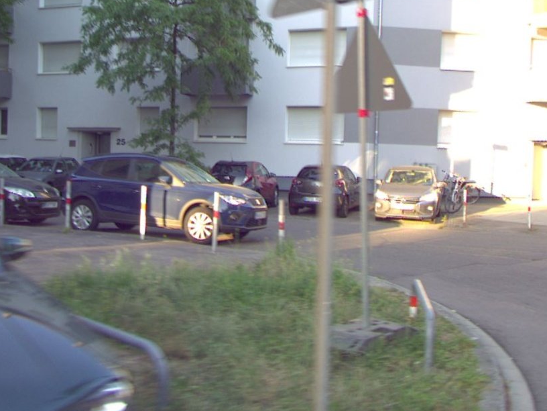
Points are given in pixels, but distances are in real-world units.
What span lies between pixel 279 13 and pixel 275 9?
3 cm

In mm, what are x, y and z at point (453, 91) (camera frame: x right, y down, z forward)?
(6488, -4035, 25371)

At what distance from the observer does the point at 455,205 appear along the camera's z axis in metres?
21.2

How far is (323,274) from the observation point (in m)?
7.50

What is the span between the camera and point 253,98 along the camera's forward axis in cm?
2558

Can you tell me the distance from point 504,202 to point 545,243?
11.8 meters

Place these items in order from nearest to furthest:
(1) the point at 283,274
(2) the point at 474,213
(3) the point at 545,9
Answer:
(1) the point at 283,274 → (2) the point at 474,213 → (3) the point at 545,9

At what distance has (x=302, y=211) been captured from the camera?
20.4 metres

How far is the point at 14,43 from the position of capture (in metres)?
28.3

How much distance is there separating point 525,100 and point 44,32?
19686 mm

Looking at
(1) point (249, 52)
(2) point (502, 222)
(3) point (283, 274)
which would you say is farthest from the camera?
(1) point (249, 52)

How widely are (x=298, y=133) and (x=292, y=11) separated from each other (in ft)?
73.7

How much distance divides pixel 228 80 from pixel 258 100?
3.06 m

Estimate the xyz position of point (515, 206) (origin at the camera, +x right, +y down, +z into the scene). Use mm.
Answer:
(7945, -8, 23533)

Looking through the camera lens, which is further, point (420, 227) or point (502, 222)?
point (502, 222)

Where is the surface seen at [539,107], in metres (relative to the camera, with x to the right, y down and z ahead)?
(9.84, -3.56, 26.45)

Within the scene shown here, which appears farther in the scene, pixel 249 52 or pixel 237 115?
pixel 237 115

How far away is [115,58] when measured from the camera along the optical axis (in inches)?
900

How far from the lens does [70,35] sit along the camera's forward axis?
27506mm

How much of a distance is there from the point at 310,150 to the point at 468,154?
5506mm

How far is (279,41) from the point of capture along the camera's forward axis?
25.2m

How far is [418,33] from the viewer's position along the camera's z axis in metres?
24.8
